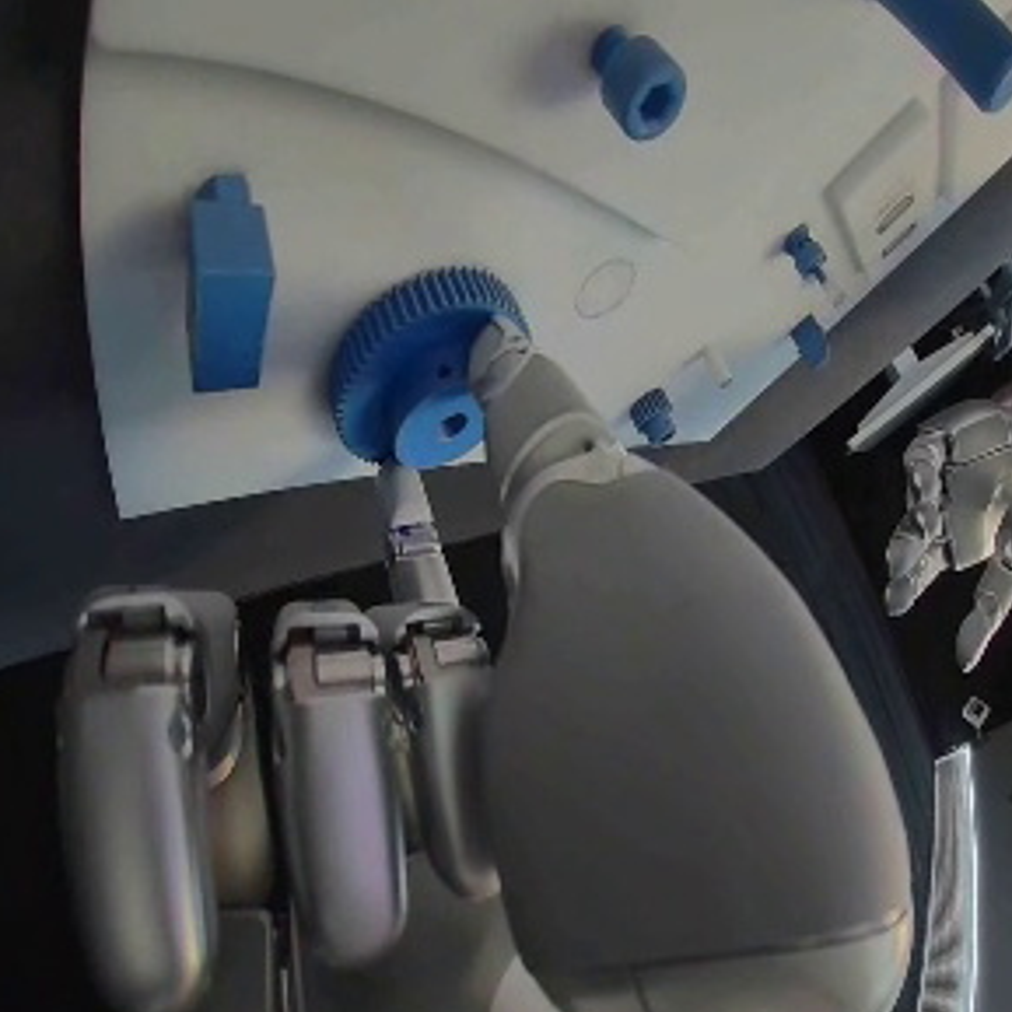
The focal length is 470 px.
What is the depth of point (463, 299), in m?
0.110
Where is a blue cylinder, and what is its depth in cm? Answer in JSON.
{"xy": [646, 85], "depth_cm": 6.0}
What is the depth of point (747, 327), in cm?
23.3
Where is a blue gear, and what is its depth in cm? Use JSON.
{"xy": [400, 390], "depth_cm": 11.7}
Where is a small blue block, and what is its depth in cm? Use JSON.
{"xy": [229, 260], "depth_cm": 5.6}
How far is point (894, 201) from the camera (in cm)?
15.9
